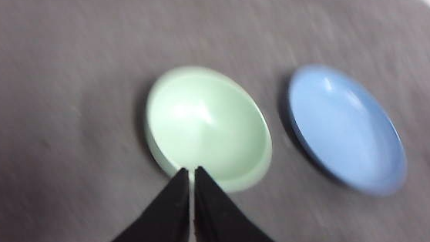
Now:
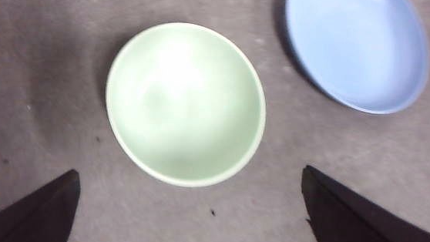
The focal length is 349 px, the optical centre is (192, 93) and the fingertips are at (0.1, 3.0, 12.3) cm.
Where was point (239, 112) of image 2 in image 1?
[247, 150]
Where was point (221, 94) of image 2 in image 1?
[233, 136]
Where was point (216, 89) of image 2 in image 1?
[230, 132]
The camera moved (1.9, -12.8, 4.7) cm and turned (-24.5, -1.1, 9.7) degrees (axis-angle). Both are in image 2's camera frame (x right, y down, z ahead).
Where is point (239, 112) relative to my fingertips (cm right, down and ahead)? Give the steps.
In image 1: (247, 150)
Lens distortion: small
Corrected for the turn = (247, 150) rotated by (24.5, 1.1, -9.7) degrees = (252, -13)
Parallax in y = -13 - 112 = -125 px
Pixels from centre = -13 - 93 = -106 px
Depth = (focal length * move down - pixels from centre * move ahead) / parallax = (349 * (-12.8) - (-106) * 4.7) / (-125) = (-4467.2 - (-498.2)) / (-125) = -3969 / (-125) = 31.8 cm
Right of the camera = (x - centre x) * depth / focal length = (239 - 192) * 31.8 / 349 = 4.3 cm
Down from the camera = (y - centre y) * depth / focal length = (112 - 93) * 31.8 / 349 = 1.7 cm
From the fingertips = (right, down, depth) - fingertips = (4.3, 1.7, 31.8) - (0.1, 3.0, 12.3) = (4.2, -1.3, 19.5) cm
Between the fingers? no
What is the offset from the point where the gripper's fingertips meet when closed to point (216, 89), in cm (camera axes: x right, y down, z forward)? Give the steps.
In image 1: (230, 132)
Lens distortion: small
Corrected for the turn = (230, 132) rotated by (24.5, 1.1, -9.7) degrees = (232, -29)
Parallax in y = -29 - 89 = -118 px
Pixels from centre = -29 - 93 = -122 px
Depth = (focal length * move down - pixels from centre * move ahead) / parallax = (349 * (-12.8) - (-122) * 4.7) / (-118) = (-4467.2 - (-573.4)) / (-118) = -3893.8 / (-118) = 33.0 cm
Right of the camera = (x - centre x) * depth / focal length = (216 - 192) * 33.0 / 349 = 2.3 cm
Down from the camera = (y - centre y) * depth / focal length = (89 - 93) * 33.0 / 349 = -0.4 cm
From the fingertips = (right, down, depth) - fingertips = (2.3, -0.4, 33.0) - (0.1, 3.0, 12.3) = (2.2, -3.4, 20.7) cm
Between the fingers? no
